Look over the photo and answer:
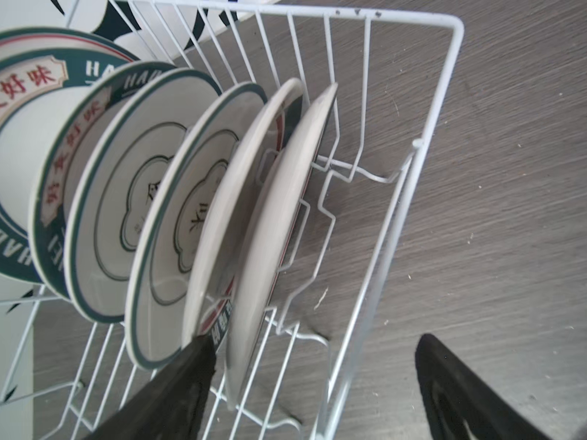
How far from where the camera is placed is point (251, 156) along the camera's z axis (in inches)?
4.15

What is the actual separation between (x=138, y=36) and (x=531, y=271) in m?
0.48

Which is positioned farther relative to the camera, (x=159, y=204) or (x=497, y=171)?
(x=497, y=171)

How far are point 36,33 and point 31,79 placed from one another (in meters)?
0.03

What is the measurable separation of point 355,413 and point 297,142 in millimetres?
219

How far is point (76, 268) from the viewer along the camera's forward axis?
116mm

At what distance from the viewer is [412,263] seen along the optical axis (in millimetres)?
207

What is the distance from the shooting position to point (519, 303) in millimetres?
179

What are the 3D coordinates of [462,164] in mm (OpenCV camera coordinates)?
(145, -45, 200)

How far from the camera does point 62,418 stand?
329mm

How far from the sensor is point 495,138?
7.62 inches

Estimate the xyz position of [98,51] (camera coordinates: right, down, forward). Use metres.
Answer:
(-0.140, -0.114, 0.183)

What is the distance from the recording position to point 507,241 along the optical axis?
0.606ft

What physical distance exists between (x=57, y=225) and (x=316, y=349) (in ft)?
0.66

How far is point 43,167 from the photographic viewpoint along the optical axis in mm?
118

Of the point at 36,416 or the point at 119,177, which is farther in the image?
the point at 36,416

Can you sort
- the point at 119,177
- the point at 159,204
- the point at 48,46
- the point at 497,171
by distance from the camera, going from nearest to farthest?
the point at 159,204 < the point at 119,177 < the point at 48,46 < the point at 497,171

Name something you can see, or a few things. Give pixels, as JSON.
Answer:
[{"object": "end plate", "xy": [285, 212]}, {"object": "rack wire", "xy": [442, 76]}]
